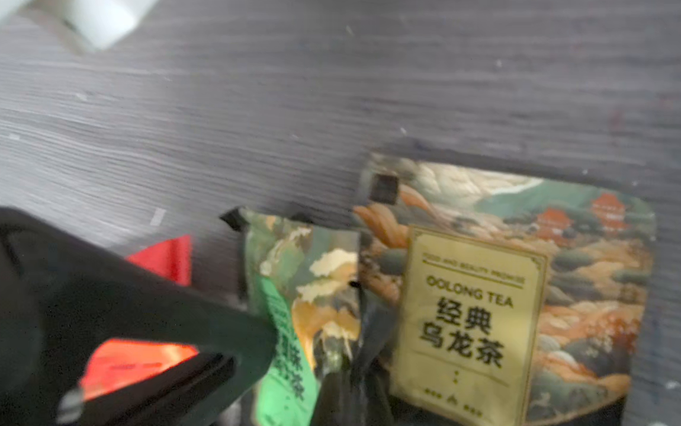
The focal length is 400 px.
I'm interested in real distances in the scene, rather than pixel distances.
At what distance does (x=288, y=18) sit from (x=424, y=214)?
8.2cm

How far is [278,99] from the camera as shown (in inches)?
5.70

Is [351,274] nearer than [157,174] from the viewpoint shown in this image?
Yes

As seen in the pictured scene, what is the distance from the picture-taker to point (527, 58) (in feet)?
0.33

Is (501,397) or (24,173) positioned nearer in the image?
(501,397)

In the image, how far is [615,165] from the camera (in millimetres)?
95

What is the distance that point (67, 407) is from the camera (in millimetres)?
74

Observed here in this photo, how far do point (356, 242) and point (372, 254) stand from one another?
1.4 cm

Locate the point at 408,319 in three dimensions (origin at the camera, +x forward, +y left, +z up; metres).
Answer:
(0.122, -0.021, -0.029)

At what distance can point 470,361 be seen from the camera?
4.51 inches

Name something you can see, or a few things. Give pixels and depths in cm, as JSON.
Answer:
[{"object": "bench", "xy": [610, 54], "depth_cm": 9.3}]

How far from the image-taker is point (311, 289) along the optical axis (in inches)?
4.56

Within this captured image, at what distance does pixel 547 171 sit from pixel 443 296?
44 millimetres

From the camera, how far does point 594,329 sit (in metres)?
0.10

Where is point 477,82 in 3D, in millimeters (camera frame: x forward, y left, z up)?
(109, -40, 35)

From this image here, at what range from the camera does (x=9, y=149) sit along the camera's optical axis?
0.24 metres

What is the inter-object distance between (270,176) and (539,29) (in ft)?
0.33

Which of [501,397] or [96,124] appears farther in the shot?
[96,124]
